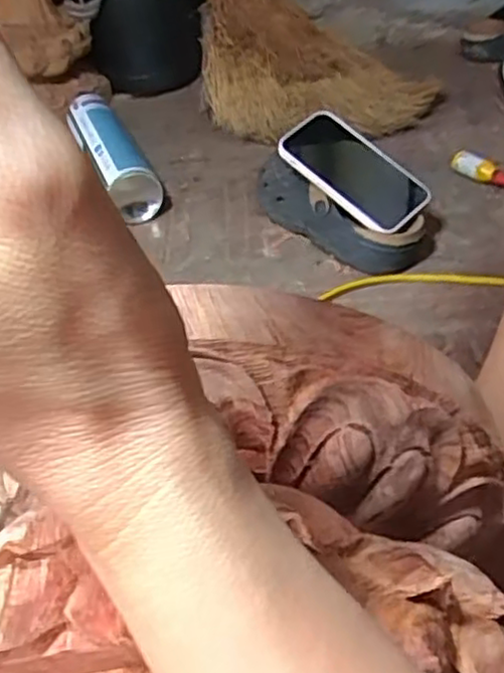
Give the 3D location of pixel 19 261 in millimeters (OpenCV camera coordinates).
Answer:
(-38, -12, 115)

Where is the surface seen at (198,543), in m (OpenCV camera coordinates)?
(-0.010, 0.037, 0.130)

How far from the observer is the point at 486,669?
0.761ft

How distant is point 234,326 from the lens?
0.253 m

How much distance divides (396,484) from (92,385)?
170mm

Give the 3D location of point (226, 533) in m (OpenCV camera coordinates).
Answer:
(-0.005, 0.036, 0.132)

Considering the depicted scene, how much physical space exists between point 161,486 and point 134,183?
666 millimetres

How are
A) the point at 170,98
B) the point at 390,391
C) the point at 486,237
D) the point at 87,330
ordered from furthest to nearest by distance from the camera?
the point at 170,98 > the point at 486,237 > the point at 390,391 > the point at 87,330

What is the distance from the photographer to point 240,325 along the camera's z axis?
253 millimetres

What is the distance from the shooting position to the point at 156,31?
103.8 centimetres

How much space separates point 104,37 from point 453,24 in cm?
59.1

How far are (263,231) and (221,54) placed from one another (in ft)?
1.033

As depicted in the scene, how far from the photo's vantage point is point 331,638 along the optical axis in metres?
0.133

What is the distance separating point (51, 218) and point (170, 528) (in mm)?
59

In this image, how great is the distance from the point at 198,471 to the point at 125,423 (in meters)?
0.017

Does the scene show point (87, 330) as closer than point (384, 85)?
Yes

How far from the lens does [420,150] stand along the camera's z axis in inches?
37.02

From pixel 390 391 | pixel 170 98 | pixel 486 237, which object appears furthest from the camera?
pixel 170 98

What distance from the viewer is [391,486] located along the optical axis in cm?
26.9

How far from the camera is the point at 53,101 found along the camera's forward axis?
978 mm

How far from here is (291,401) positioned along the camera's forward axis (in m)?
0.255

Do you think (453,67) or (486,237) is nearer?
(486,237)

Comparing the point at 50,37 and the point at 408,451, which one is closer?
the point at 408,451
